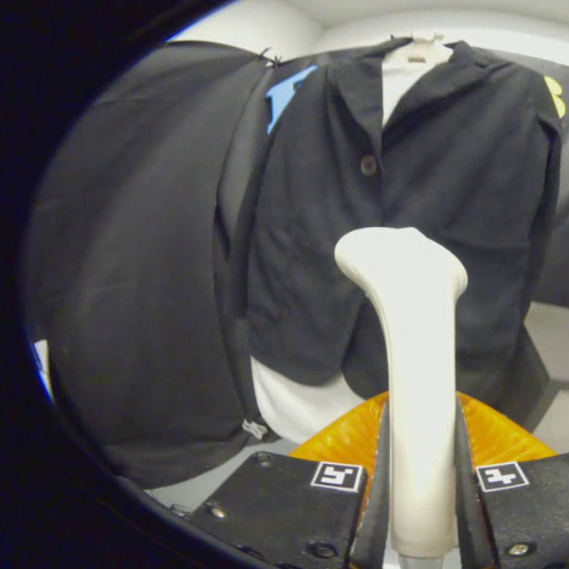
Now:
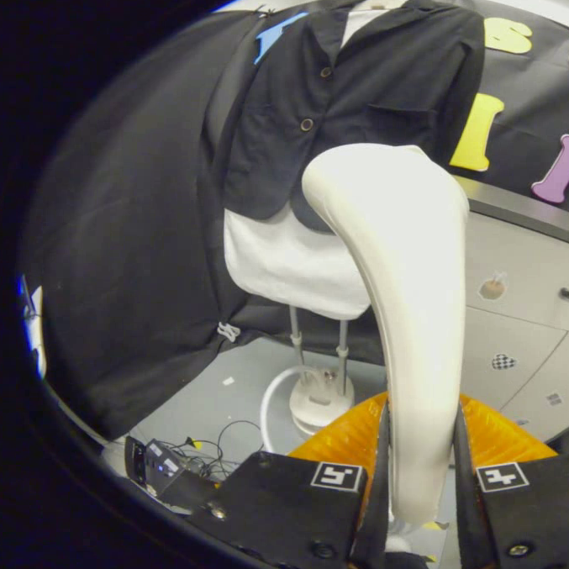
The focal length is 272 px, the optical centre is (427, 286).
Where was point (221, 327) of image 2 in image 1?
[246, 424]
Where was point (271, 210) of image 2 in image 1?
[318, 377]
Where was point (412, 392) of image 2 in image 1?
moved
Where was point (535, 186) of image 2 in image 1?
out of view
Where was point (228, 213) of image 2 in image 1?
[256, 363]
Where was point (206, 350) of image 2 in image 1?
[230, 443]
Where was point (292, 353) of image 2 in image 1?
hidden
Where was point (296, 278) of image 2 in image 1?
hidden
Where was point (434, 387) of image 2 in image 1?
moved
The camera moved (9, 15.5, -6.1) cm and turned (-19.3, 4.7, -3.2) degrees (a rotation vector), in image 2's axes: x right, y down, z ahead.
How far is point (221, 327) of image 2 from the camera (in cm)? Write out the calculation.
In image 1: (246, 424)
Lens distortion: too large to triangulate
Estimated depth ≈ 116.7 cm
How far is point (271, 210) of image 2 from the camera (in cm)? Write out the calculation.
In image 1: (318, 377)
Lens distortion: too large to triangulate
Estimated depth ≈ 36.5 cm
